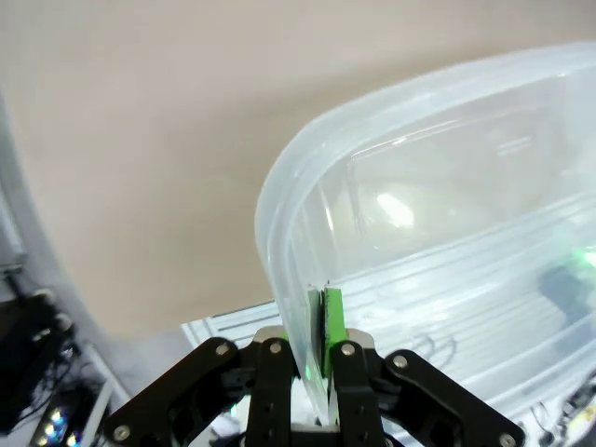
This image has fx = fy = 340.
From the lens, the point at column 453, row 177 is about 31 centimetres away.
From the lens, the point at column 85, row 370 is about 145 centimetres away.
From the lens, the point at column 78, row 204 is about 33 centimetres away.
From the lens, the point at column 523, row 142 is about 30 centimetres away.
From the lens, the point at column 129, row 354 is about 145 centimetres away.
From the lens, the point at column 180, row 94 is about 30 centimetres away.
